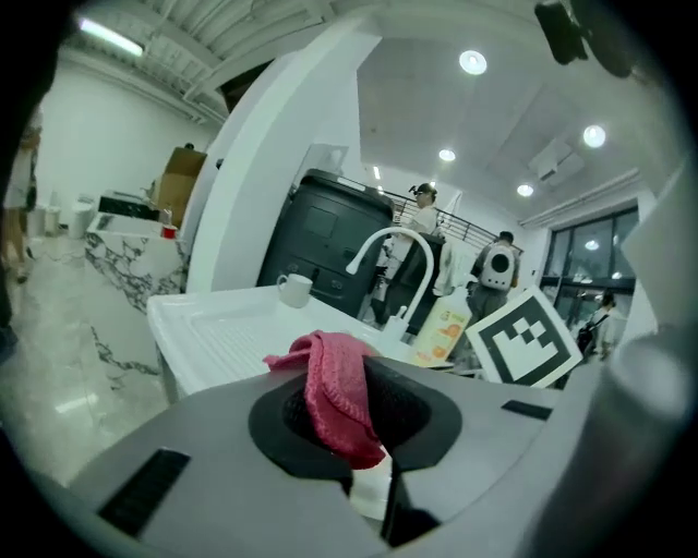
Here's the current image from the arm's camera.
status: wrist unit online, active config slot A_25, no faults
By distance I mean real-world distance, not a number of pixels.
Calculate the distance from the spot at (331, 150) to the spot at (380, 253).

Approximately 1.915 metres

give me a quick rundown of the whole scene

A gripper is holding a pink-red cloth in front of a white sink with a curved white faucet, a mug and a bottle nearby. Behind it is a bright indoor space with a large dark bin-like container, several people and a marble-patterned counter off to the left. Ceiling lights are on and there are dark-framed windows on the right.

I'd like to know which is nearer the camera: the cloth near (337, 396) or the spot at (272, 305).

The cloth near (337, 396)

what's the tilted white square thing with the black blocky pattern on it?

It's a printed fiducial-style marker.

is the spot at (290, 276) closer than 0.3 metres to the camera

No

What is the distance between the cloth near (337, 396) and the spot at (207, 223), measured point to point?

Approximately 0.785 metres

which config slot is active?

Slot A_25

